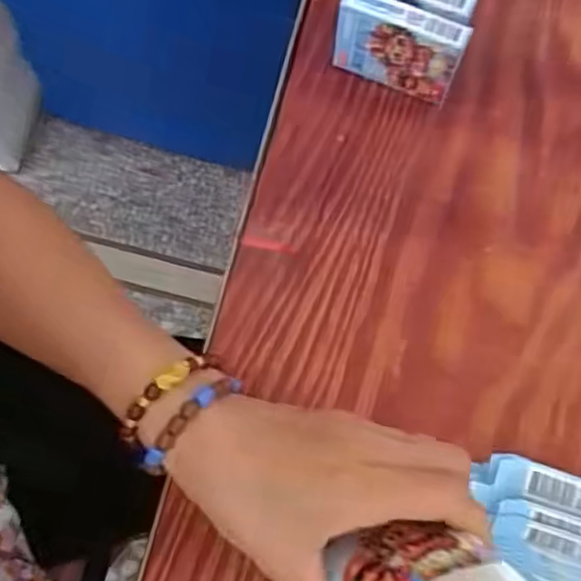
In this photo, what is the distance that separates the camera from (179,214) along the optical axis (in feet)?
3.824

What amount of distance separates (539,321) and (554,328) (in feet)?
0.034

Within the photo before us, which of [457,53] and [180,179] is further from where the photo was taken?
[180,179]

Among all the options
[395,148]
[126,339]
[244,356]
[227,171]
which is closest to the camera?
[126,339]

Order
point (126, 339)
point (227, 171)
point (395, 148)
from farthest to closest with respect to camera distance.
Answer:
point (227, 171) → point (395, 148) → point (126, 339)

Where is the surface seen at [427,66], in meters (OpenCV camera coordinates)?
(0.099, -0.162, 0.467)

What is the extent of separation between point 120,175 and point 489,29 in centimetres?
81.4

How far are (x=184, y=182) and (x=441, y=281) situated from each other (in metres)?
0.814

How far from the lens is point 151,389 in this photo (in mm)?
301

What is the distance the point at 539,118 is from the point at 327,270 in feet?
0.681

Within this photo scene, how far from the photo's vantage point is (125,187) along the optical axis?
46.56 inches

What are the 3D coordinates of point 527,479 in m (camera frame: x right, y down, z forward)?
(0.134, 0.107, 0.375)

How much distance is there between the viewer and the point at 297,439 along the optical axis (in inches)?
11.67

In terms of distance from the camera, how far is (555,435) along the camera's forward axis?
1.414 ft

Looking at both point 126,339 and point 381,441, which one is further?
point 126,339

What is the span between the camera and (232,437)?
0.988ft

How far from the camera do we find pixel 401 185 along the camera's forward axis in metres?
0.478

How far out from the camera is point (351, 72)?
50.8cm

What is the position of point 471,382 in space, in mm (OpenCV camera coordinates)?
(121, 61, 439)

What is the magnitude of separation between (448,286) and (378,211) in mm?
74

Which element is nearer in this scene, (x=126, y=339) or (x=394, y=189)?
(x=126, y=339)

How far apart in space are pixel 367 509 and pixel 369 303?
19.0cm

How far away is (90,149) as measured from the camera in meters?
1.204
